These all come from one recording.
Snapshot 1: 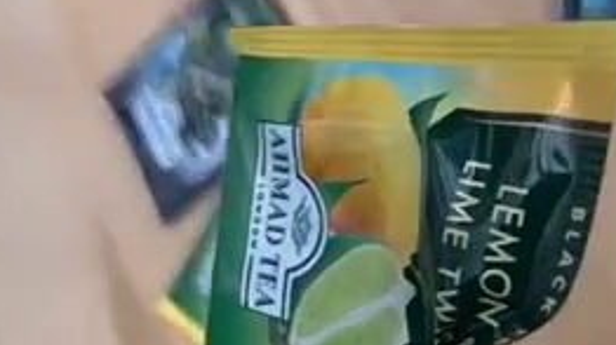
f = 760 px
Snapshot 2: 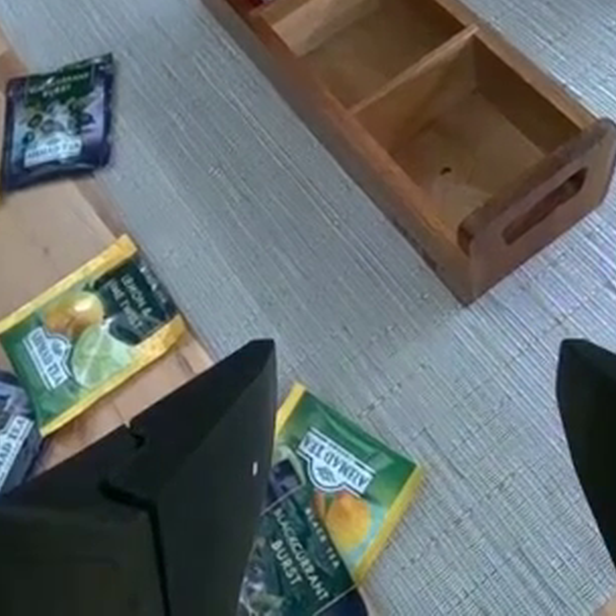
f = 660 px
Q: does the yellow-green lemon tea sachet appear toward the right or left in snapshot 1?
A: Right
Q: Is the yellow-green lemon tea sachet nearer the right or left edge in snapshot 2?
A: Left
